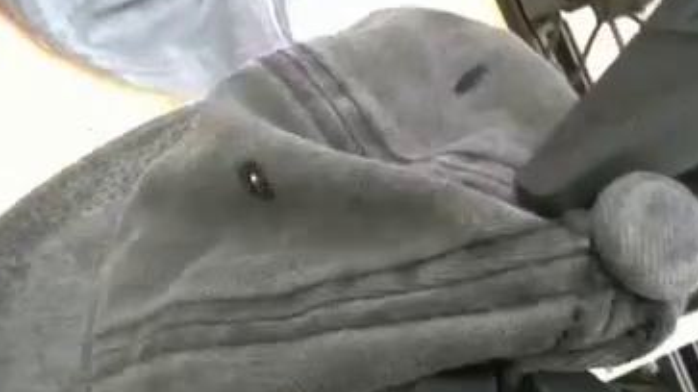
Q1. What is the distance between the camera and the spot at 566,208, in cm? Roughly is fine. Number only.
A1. 8

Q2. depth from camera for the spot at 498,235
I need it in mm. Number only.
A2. 86

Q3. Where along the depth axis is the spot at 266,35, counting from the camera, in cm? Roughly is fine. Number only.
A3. 39

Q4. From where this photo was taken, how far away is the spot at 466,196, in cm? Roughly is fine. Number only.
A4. 9

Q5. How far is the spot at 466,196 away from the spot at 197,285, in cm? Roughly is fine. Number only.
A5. 5

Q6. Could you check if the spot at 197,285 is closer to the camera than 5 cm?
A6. No

